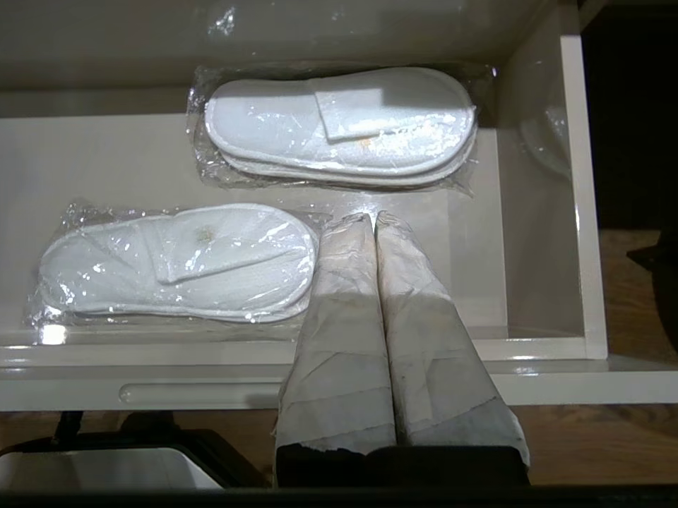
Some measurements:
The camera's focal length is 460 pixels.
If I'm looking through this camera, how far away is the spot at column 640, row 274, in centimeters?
82.4 centimeters
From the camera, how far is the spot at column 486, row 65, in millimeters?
438 millimeters
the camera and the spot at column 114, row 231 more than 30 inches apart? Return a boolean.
false
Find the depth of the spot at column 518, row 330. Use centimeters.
41.5 centimeters
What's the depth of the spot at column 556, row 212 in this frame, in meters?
0.334 meters
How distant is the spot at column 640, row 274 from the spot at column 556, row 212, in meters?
0.630 meters
